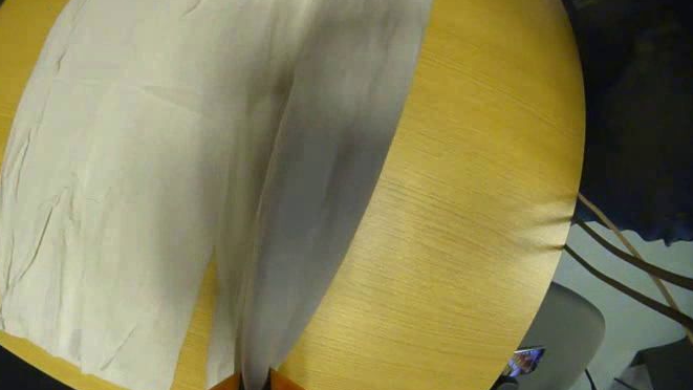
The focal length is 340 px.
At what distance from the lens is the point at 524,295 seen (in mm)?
248

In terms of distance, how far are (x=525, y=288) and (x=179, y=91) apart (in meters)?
0.32

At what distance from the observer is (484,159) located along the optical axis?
0.24 meters

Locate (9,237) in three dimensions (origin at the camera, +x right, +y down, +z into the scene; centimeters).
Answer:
(-27.8, 2.8, 17.3)

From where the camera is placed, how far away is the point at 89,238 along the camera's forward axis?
0.632ft

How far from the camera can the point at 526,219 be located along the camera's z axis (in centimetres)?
24.6

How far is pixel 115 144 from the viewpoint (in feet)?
0.65

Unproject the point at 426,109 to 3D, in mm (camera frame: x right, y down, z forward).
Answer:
(60, -70, 234)

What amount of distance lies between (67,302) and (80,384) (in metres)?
0.11

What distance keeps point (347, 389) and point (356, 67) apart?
10.55 inches

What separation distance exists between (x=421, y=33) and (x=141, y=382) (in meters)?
0.39

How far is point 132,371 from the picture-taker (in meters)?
0.19

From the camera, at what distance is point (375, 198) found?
0.749 ft

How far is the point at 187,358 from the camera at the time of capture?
0.676 feet

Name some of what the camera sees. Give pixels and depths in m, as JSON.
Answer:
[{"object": "white trousers", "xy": [170, 132], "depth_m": 0.206}, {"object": "wooden counter", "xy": [474, 174], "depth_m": 0.238}]
